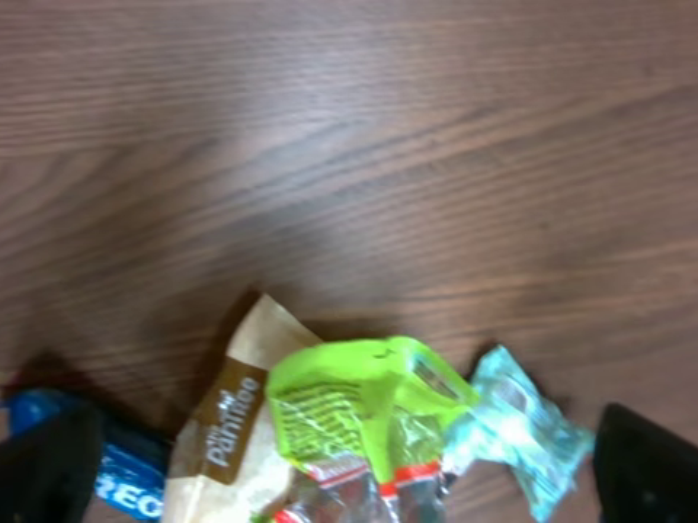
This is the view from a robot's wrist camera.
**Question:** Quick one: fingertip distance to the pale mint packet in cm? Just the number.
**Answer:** 27.1

